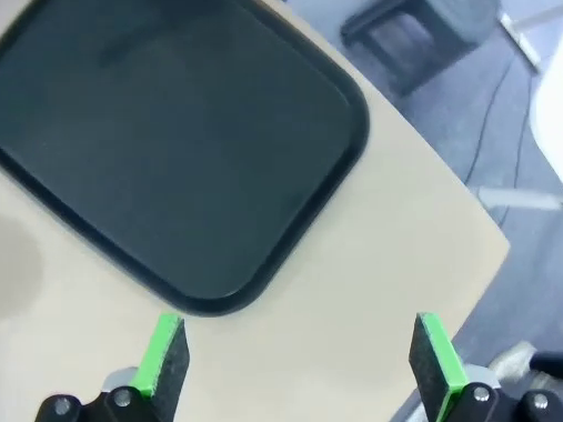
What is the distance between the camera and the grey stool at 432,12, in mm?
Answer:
It's 922 millimeters away.
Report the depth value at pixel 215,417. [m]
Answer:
I'd say 0.369 meters.
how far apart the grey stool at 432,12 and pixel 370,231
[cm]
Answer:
Close to 82.0 centimeters.
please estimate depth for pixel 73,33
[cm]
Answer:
I'd say 31.6 centimeters.
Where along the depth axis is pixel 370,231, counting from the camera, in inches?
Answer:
Its depth is about 15.5 inches.
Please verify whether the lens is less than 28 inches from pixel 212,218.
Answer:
Yep
